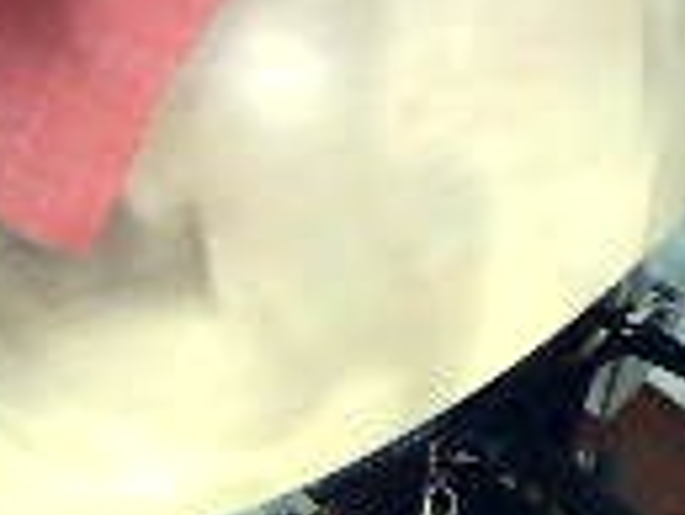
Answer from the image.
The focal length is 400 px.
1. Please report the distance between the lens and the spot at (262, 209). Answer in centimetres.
approximately 10.2 centimetres
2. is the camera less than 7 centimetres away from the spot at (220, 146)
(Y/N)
N
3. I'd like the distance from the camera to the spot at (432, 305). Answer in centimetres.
approximately 15.1 centimetres
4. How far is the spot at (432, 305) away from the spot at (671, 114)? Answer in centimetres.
approximately 17.9 centimetres
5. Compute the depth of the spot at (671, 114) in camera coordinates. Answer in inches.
approximately 6.9 inches
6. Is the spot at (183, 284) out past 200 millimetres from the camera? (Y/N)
N
